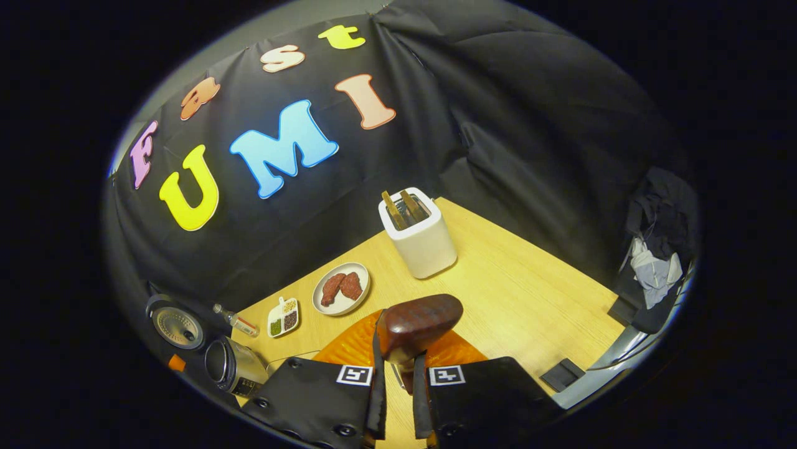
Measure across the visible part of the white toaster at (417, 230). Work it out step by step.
Actual size ≈ 11.1 cm
Edges: (392, 241), (444, 219)
Apparent size = √((444 - 392)² + (241 - 219)²) = 56 px
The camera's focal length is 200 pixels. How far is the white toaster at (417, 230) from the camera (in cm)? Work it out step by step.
Depth = focal length × actual size / apparent size = 200 × 11.1 / 56 = 39.6 cm
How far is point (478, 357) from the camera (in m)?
0.075
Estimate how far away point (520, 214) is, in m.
0.776
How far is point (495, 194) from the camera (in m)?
0.825
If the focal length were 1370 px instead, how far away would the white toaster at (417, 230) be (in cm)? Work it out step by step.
Depth = focal length × actual size / apparent size = 1370 × 11.1 / 56 = 271.6 cm
